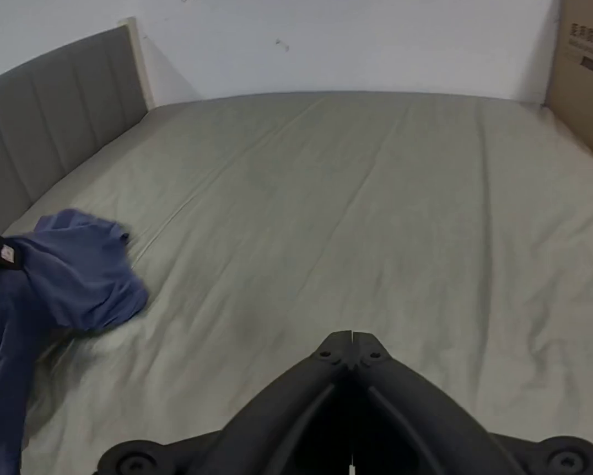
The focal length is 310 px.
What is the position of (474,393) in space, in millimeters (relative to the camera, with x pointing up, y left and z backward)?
(-155, -162, -245)

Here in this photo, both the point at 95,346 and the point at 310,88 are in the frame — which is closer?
the point at 95,346

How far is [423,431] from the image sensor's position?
0.189ft

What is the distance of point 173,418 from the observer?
27.4 centimetres

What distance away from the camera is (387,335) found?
1.023 ft

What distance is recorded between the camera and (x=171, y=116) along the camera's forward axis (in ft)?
3.228

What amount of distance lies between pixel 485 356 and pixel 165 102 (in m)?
1.316

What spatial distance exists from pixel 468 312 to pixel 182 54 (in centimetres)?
119.5

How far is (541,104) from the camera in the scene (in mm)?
773

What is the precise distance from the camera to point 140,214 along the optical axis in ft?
1.793

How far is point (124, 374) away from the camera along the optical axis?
313mm

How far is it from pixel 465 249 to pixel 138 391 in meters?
0.439

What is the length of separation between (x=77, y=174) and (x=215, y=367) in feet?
2.512

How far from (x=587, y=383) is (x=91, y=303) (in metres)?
0.586

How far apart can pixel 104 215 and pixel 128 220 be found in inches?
3.03

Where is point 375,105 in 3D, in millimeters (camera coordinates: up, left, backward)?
(377, -217, -818)

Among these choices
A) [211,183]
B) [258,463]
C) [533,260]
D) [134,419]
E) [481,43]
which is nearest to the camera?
[258,463]

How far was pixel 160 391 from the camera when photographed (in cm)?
29.7

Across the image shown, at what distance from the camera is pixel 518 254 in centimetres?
35.4

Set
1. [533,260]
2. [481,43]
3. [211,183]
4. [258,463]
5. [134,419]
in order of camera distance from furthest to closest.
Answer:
[481,43], [211,183], [533,260], [134,419], [258,463]

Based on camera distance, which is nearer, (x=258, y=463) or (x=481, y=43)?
(x=258, y=463)

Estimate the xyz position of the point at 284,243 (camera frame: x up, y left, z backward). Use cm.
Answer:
(-0.9, 1.7, -44.0)

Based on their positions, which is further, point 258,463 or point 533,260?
point 533,260
